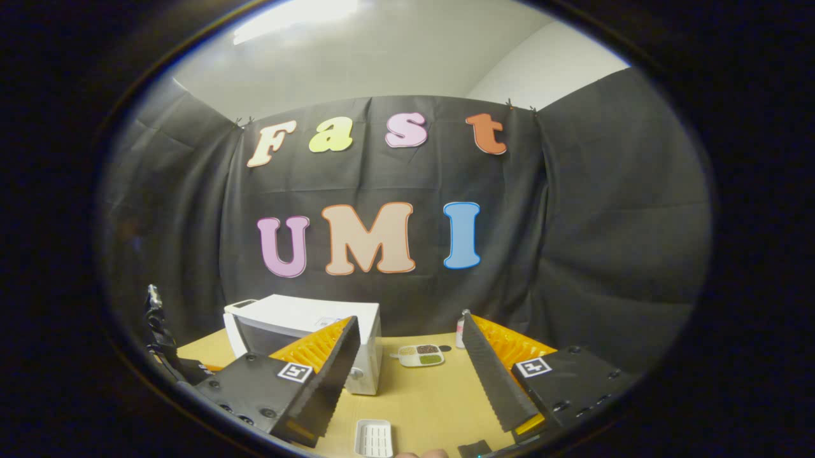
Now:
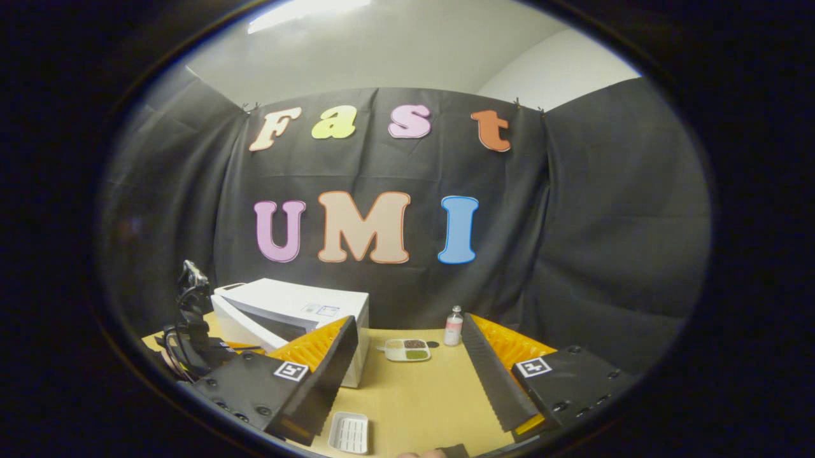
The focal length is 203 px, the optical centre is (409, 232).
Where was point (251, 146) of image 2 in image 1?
[248, 162]
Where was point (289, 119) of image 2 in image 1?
[285, 133]
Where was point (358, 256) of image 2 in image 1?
[365, 267]
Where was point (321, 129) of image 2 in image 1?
[319, 142]
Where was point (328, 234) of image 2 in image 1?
[334, 248]
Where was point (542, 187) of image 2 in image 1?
[541, 187]
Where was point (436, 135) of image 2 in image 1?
[433, 142]
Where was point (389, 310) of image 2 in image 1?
[399, 318]
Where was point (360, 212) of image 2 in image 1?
[364, 224]
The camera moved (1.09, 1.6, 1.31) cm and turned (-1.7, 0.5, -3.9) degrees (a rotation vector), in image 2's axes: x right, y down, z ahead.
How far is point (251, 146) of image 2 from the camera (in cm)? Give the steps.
Match in image 1: (248, 162)
Lens distortion: too large to triangulate
Depth by eye ≈ 77.0 cm
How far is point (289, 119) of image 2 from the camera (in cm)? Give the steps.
Match in image 1: (285, 133)
Lens distortion: too large to triangulate
Depth by eye ≈ 78.7 cm
